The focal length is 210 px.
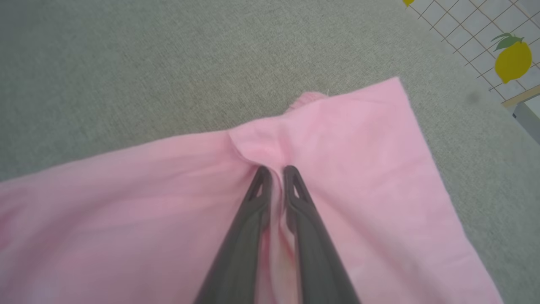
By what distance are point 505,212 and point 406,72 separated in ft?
0.441

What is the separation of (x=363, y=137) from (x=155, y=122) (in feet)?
0.459

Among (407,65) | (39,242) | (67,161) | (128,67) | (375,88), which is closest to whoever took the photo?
(39,242)

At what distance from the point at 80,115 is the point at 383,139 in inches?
8.01

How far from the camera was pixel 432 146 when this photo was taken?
0.161 m

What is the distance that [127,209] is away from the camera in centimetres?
10.5

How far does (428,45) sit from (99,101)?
0.290 meters

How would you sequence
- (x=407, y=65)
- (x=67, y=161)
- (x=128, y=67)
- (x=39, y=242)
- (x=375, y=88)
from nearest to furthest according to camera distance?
1. (x=39, y=242)
2. (x=67, y=161)
3. (x=128, y=67)
4. (x=375, y=88)
5. (x=407, y=65)

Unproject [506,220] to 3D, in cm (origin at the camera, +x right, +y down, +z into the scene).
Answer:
(17.9, 5.3, 15.1)

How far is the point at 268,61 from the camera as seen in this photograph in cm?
15.9

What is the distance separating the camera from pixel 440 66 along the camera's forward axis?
0.648ft

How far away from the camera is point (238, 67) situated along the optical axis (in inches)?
6.02

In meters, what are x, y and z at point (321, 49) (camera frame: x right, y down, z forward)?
(0.042, -0.084, 0.172)

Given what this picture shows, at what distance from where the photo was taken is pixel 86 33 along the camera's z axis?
5.74 inches

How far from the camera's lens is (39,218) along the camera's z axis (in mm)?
96

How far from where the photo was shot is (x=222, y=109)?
5.54 inches

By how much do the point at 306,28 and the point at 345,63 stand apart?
45 millimetres

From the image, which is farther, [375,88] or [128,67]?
[375,88]

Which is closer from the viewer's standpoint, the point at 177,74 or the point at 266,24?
the point at 177,74

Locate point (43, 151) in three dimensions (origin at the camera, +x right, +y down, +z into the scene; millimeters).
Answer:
(-139, 0, 121)

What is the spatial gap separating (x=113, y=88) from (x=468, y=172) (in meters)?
0.267

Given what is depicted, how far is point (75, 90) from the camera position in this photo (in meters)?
0.133

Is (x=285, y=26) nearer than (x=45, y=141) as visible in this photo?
No
